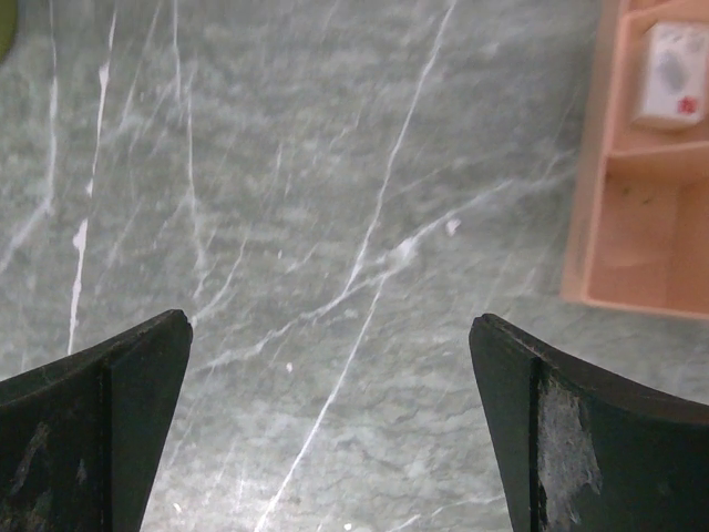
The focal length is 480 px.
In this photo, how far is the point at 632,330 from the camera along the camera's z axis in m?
0.296

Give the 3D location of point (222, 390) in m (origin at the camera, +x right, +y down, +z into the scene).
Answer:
(-0.090, 0.084, 0.324)

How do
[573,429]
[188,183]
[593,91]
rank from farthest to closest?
[188,183] → [593,91] → [573,429]

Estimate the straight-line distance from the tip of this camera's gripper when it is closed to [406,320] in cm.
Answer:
17.0

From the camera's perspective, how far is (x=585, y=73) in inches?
12.17

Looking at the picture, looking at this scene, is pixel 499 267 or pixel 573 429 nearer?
pixel 573 429

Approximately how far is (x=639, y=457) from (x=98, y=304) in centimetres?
35.2

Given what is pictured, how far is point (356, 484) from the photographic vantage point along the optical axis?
310 millimetres

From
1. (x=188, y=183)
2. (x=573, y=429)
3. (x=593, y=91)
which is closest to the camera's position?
(x=573, y=429)

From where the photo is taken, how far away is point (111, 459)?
10.0cm

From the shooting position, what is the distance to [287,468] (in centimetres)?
31.6

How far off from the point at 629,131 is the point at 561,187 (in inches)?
1.97

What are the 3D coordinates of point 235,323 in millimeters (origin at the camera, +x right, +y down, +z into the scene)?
(-81, 39, 326)

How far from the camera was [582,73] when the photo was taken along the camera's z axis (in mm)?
309

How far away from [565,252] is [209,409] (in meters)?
0.255

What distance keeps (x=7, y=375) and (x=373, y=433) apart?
0.883 ft

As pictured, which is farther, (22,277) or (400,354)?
(22,277)

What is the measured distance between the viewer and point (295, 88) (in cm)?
33.1

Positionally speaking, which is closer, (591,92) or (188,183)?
(591,92)

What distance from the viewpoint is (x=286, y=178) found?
1.075 feet

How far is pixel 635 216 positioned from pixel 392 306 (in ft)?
0.526

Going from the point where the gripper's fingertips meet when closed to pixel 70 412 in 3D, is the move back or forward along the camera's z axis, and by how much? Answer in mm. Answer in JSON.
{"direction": "back", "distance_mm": 64}

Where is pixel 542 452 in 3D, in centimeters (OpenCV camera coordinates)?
(3.7, 3.7, 9.6)

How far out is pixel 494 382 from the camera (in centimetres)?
12.6

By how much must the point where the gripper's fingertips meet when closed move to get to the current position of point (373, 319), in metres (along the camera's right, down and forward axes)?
(0.020, 0.017, 0.166)

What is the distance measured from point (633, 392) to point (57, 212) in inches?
14.94

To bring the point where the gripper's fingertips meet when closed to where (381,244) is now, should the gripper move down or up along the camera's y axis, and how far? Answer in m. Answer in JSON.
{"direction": "up", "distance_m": 0.032}
